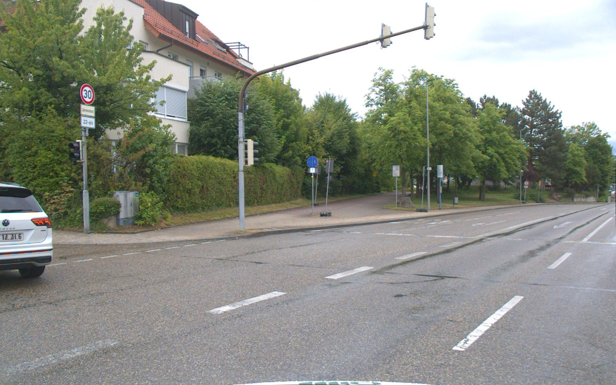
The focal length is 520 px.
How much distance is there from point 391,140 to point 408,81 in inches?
169

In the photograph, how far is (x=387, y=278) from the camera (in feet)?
29.4

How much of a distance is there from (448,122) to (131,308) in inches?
1475

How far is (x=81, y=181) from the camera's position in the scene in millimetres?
16626

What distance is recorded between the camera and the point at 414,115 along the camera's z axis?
36.4m

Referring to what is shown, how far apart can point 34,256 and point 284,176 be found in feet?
85.8

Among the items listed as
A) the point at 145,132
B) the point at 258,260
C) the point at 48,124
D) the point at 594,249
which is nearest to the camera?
the point at 258,260

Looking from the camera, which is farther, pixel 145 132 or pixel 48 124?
pixel 145 132

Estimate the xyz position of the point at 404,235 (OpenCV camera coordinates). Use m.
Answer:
(3.10, 1.48, 17.53)

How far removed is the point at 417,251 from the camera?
42.4 feet

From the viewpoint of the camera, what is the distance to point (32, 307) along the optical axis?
7335 millimetres

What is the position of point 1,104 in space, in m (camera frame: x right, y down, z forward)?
(-9.92, -2.58, 16.49)

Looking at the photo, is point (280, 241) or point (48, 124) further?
point (48, 124)

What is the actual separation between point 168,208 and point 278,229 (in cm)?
473

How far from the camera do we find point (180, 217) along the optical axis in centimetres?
2036

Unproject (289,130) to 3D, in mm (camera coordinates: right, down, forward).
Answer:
(-1633, -3907, 36190)

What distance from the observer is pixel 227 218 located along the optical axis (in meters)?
23.3

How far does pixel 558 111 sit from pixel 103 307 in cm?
7767

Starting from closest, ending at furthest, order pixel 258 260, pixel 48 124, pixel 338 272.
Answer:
pixel 338 272 → pixel 258 260 → pixel 48 124

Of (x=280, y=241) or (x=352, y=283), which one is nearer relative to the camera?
(x=352, y=283)

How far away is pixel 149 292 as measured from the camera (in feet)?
26.5

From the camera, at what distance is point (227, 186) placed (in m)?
25.5

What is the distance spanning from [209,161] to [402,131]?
1761cm
